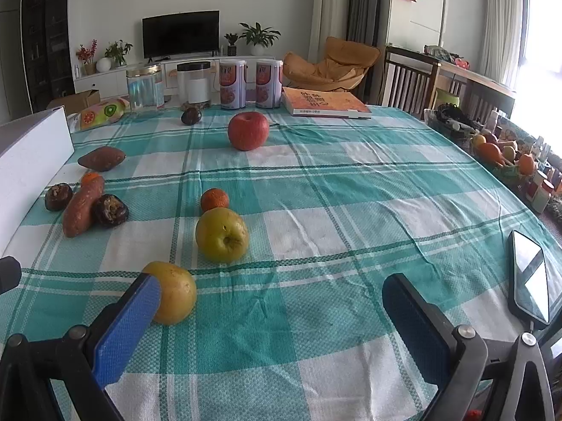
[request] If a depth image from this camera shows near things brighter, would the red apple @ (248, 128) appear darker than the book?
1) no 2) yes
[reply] 1
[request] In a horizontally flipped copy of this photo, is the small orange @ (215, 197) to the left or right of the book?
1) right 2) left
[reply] 1
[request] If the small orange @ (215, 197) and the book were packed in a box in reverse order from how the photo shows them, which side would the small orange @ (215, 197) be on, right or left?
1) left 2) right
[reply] 2
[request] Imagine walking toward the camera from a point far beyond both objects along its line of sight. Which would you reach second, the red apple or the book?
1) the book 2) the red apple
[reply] 2
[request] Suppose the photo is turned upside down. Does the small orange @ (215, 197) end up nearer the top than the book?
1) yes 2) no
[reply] 1
